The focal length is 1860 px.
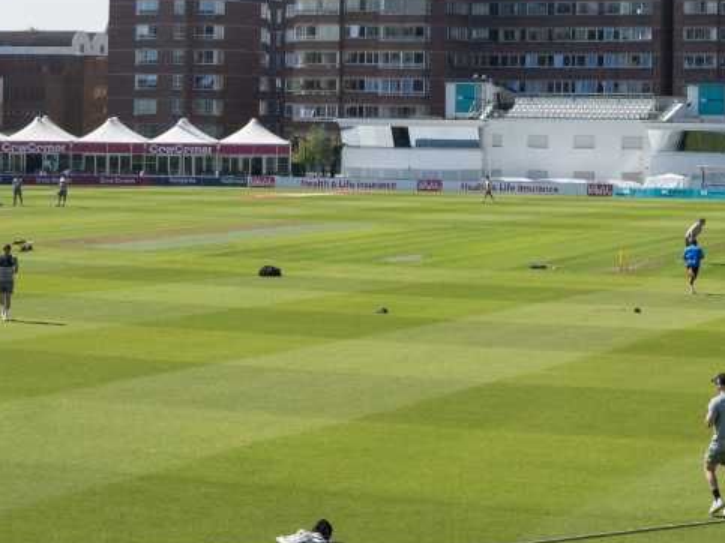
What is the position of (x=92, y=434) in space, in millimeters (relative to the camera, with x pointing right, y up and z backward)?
(-3786, -2340, -27503)

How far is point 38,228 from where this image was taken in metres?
78.7

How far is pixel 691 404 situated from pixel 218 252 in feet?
119

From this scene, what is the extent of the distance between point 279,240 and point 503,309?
26.1m

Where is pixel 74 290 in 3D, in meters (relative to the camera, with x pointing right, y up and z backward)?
(-7.39, -0.51, -50.52)

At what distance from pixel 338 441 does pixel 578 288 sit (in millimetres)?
25543

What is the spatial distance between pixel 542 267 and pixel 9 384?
28376 millimetres

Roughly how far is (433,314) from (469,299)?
395 centimetres

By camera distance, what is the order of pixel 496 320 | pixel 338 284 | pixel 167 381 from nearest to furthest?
pixel 167 381 → pixel 496 320 → pixel 338 284

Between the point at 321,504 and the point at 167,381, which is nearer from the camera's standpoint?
the point at 321,504

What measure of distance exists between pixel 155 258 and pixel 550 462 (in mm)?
38022

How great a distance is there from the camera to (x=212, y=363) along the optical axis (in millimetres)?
35291

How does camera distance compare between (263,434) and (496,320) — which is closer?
(263,434)

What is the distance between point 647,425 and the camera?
27.9 m

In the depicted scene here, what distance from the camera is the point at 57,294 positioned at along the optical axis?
49154mm

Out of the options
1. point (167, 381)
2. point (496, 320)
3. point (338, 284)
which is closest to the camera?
point (167, 381)

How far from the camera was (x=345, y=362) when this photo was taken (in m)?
35.6

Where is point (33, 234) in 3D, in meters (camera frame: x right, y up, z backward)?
(-12.41, 1.38, -74.61)

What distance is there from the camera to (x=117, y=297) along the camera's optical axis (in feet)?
159

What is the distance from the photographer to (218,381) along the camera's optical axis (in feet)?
108

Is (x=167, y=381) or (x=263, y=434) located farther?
(x=167, y=381)

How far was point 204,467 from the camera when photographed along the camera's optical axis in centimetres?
2490

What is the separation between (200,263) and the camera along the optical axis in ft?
196
